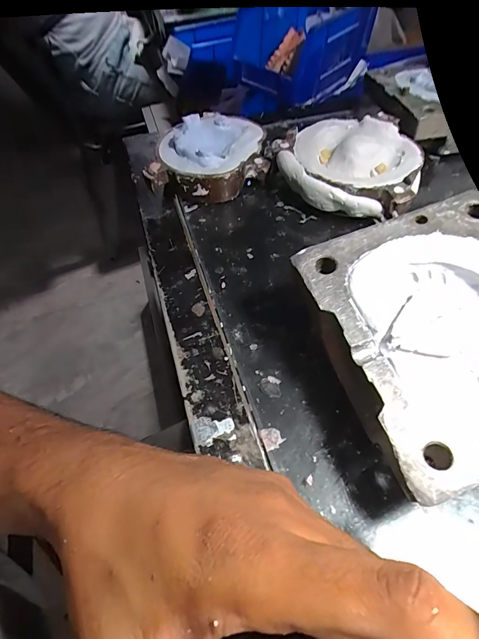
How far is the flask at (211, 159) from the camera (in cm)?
32.6
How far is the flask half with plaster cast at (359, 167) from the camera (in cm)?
31.0
